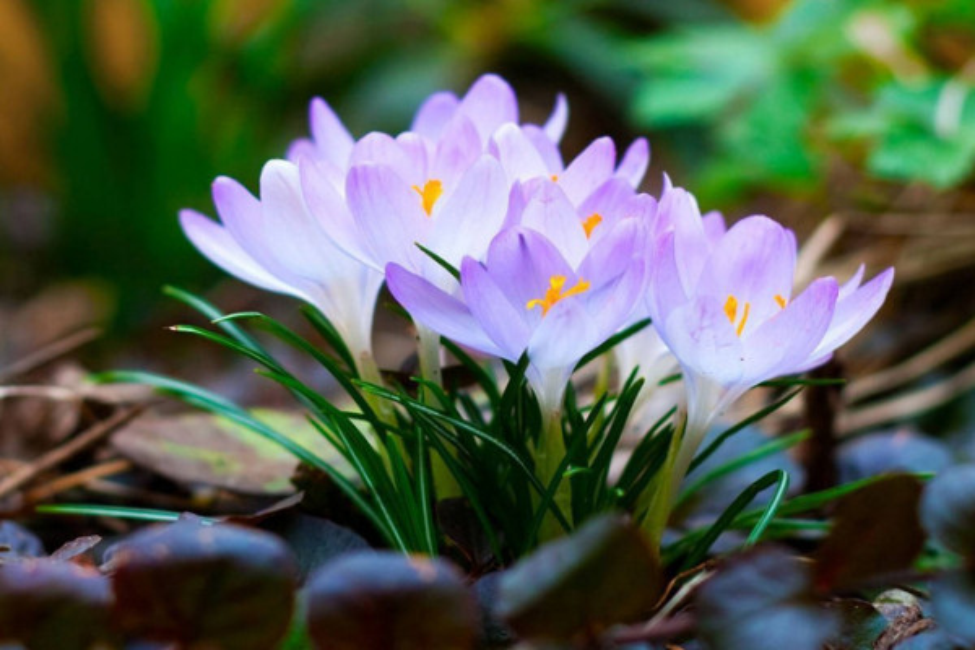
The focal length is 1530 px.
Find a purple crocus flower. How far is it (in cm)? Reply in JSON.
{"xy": [741, 307], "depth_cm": 27.9}
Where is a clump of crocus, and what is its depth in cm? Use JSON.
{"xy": [527, 280], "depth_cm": 26.2}
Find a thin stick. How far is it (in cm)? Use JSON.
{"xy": [77, 480], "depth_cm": 36.5}
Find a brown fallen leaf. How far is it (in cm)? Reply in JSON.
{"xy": [221, 450], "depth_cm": 36.9}
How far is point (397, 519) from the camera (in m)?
0.30
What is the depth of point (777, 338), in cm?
26.3
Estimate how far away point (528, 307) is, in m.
0.26
